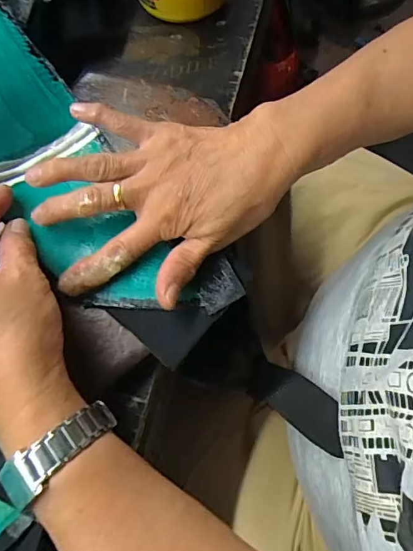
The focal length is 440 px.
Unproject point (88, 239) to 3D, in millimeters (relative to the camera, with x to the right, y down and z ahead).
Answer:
(-82, -28, 314)

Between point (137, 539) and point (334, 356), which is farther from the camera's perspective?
point (334, 356)

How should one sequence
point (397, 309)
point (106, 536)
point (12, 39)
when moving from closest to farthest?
point (106, 536), point (397, 309), point (12, 39)

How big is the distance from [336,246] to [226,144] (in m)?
0.22

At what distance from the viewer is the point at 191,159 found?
275 mm

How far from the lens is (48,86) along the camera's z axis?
1.051 ft

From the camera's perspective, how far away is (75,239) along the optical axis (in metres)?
0.31

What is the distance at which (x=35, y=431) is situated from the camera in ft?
0.75

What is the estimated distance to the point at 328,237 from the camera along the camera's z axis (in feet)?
1.46

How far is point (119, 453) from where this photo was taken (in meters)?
0.24

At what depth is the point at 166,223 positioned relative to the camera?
0.28 m

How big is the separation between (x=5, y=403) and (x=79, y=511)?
2.40 inches

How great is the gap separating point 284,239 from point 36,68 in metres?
0.28

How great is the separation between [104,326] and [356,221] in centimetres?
27.1

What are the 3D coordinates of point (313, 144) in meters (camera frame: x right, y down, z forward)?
(0.068, -0.085, 0.265)

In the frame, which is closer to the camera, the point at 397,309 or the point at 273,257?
the point at 397,309

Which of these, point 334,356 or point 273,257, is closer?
point 334,356

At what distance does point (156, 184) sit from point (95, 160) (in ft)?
0.14

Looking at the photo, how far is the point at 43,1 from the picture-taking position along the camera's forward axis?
0.36 m

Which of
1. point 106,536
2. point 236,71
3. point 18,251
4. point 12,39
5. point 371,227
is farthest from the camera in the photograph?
point 371,227

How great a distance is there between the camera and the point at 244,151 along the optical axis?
26.7 cm

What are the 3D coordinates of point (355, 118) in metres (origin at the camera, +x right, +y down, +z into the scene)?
(0.099, -0.104, 0.269)

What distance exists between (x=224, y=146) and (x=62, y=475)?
0.20 m
